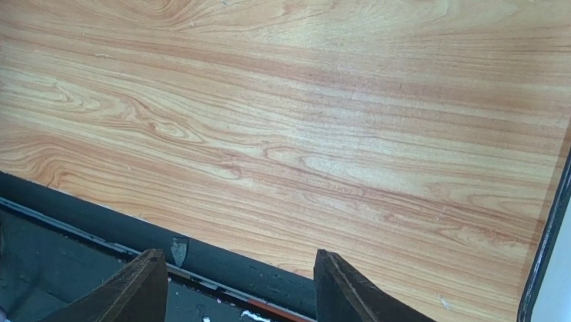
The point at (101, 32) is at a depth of 360 mm.
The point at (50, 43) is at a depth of 385 mm.
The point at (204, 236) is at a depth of 348 mm.
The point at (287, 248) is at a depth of 320 mm.
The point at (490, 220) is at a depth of 264 mm.
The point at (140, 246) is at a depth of 403 mm.
